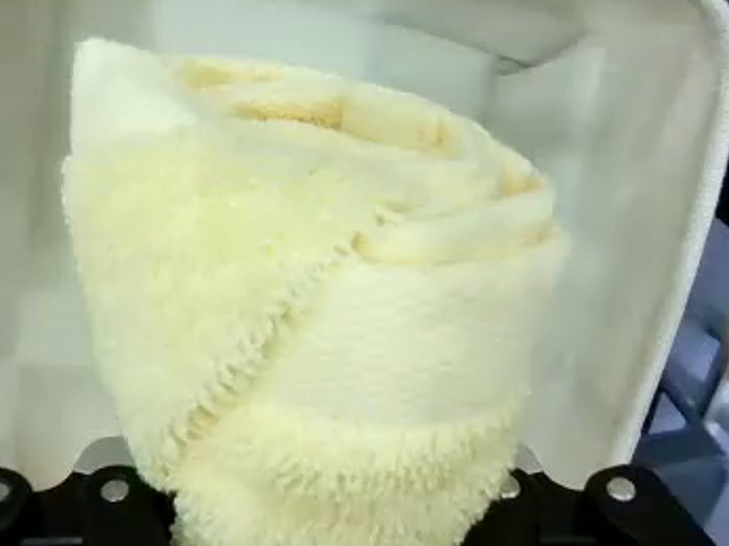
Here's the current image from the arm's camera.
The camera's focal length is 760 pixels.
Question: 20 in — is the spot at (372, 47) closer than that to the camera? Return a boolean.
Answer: True

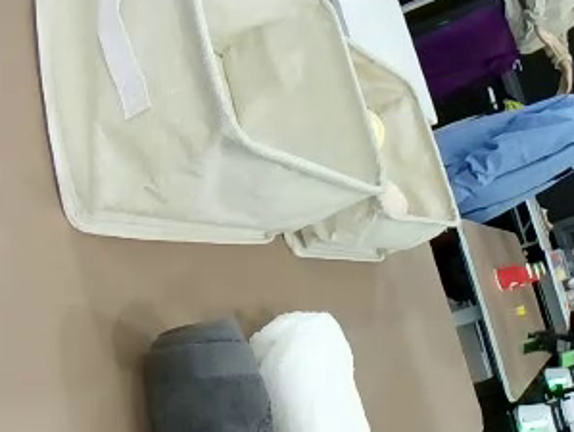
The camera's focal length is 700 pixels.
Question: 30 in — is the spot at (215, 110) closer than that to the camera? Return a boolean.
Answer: True

